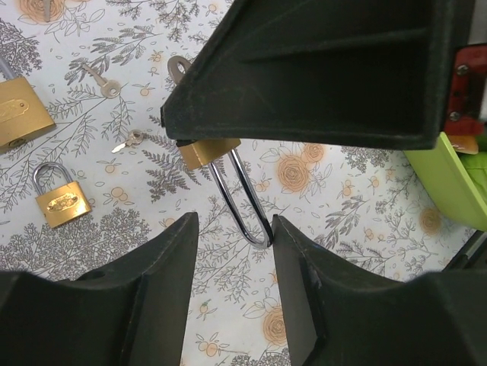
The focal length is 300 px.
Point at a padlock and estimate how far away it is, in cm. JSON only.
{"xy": [65, 203], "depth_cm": 26.6}
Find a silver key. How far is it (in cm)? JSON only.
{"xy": [110, 87], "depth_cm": 30.1}
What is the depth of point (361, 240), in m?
0.374
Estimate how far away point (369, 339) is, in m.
0.050
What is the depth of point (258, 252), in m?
0.329
